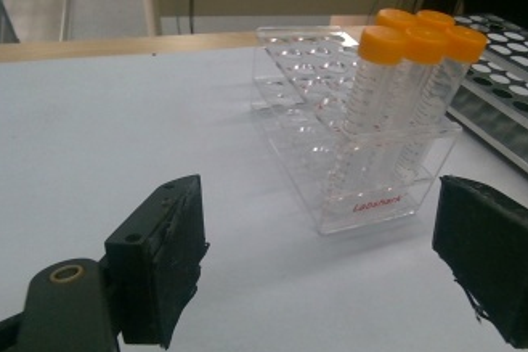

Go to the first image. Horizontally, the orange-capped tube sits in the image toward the right.
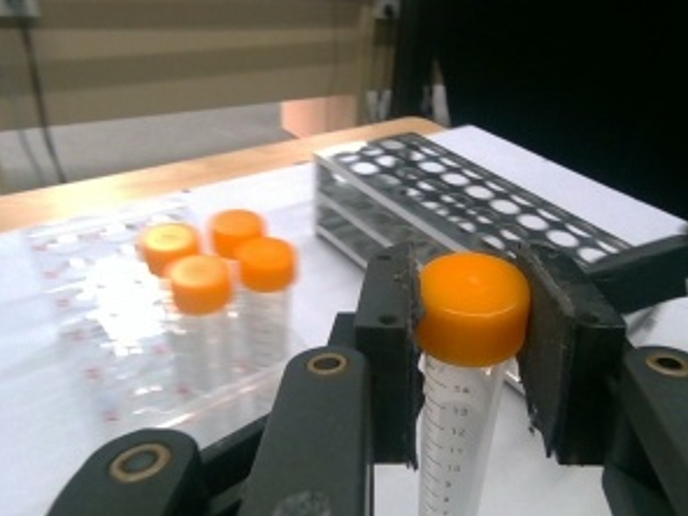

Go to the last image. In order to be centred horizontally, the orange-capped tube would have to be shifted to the right.
